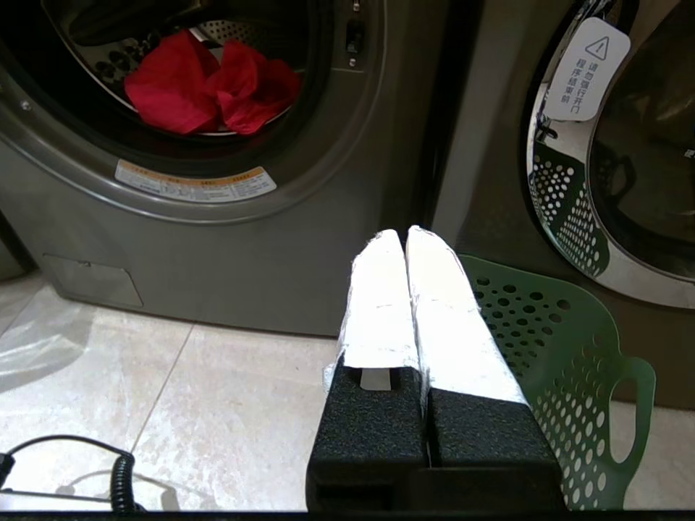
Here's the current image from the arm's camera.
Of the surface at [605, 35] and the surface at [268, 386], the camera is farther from the surface at [268, 386].
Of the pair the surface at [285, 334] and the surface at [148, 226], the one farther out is the surface at [285, 334].
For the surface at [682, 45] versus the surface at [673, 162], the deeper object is the surface at [673, 162].
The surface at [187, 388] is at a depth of 0.855 metres.
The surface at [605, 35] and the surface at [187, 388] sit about 0.812 metres from each other.
